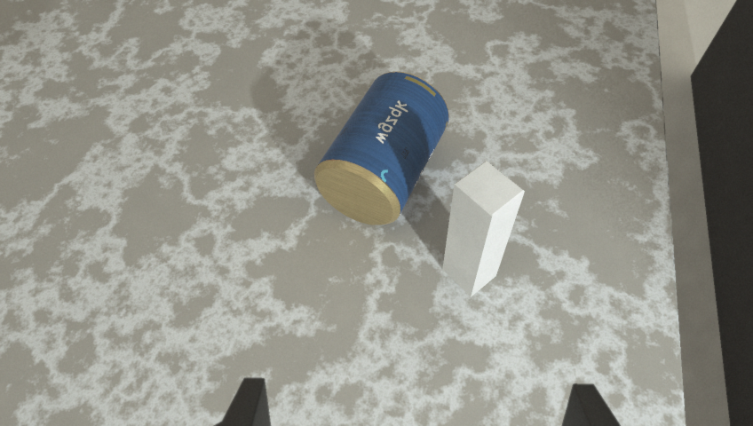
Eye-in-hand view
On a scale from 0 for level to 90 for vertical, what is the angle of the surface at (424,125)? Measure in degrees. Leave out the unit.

50

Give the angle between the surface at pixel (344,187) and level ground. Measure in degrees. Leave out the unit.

90

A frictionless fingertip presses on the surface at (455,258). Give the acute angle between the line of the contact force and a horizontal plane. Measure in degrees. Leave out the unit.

0

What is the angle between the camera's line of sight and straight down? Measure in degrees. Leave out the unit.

33

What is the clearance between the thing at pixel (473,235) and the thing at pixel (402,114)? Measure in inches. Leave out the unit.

2

